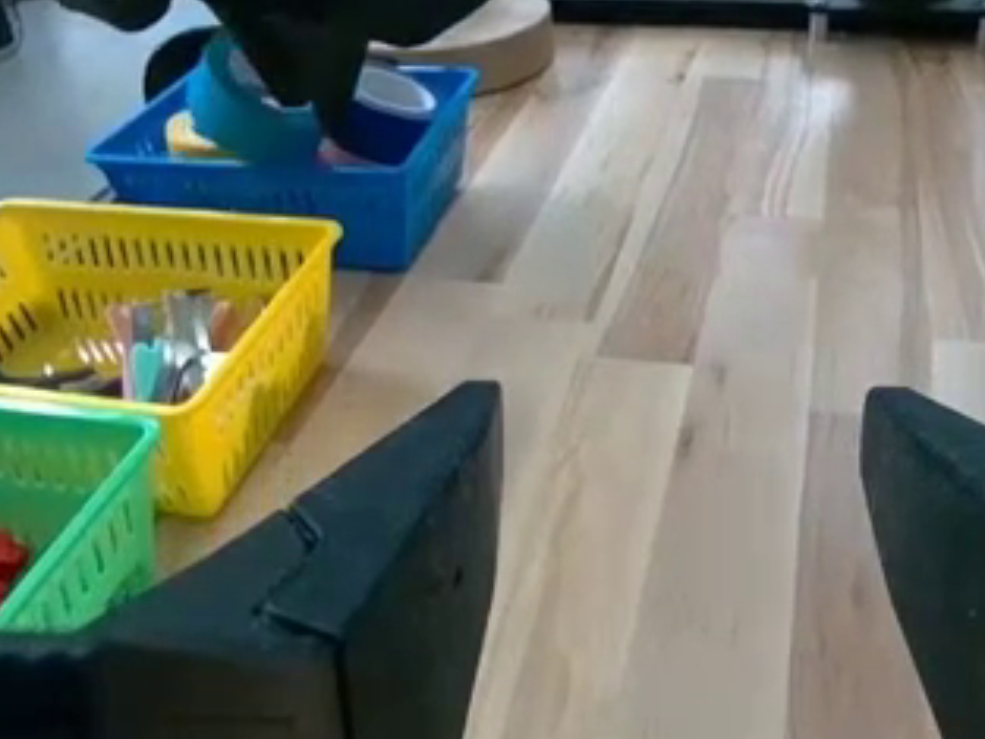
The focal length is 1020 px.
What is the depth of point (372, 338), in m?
0.419
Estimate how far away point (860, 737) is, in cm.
25.8
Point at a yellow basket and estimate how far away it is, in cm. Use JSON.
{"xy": [11, 290], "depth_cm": 40.8}
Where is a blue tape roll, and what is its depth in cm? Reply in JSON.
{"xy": [269, 133], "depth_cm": 44.1}
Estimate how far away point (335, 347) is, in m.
0.414
